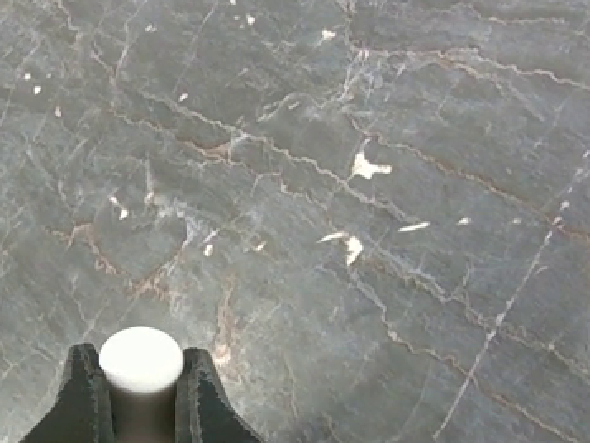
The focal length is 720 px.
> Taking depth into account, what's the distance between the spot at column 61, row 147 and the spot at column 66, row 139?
0.3 cm
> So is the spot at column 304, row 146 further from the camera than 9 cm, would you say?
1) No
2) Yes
2) Yes
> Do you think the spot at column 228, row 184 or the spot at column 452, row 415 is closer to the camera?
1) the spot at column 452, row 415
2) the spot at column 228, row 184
1) the spot at column 452, row 415
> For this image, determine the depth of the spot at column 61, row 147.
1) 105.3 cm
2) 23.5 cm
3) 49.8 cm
2) 23.5 cm
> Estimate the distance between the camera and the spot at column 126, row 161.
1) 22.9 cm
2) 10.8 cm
1) 22.9 cm
